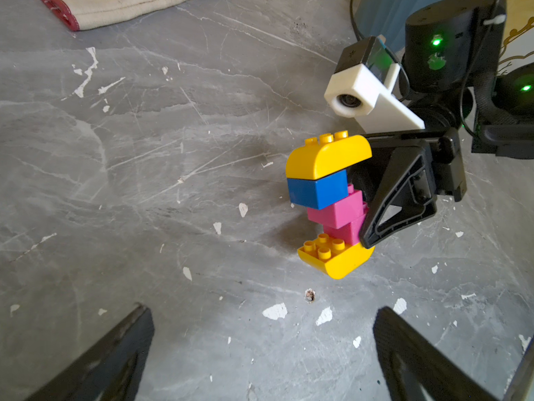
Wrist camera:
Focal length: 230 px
Input: Along the gripper's axis, how far is the pink bricks ahead of the jaws?
A. 81 millimeters
B. 137 millimeters
Output: A.
Input: left or right for the blue brick
A. right
B. left
Output: A.
Input: Give the along-axis distance from the fingertip plane to the blue brick.
A. 80 millimeters
B. 335 millimeters
C. 164 millimeters
Output: A.
Input: How far up or down in the gripper frame must the TCP shift to be aligned with the blue brick?
Output: Up 14 millimeters
Input: Need the left-right offset of the pink bricks wrt the fingertips.
A. right 56 millimeters
B. left 56 millimeters
Output: A.
